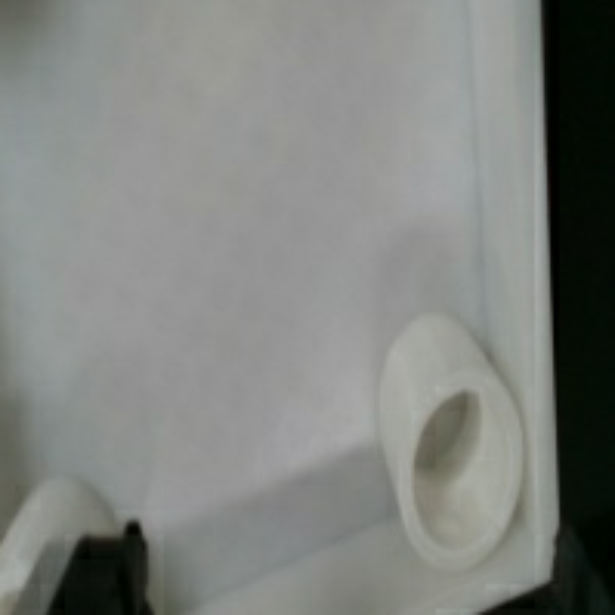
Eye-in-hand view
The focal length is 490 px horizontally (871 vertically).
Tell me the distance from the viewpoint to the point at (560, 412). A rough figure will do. 0.16 m.
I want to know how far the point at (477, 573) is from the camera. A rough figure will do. 0.14 m.
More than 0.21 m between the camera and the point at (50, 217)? No.
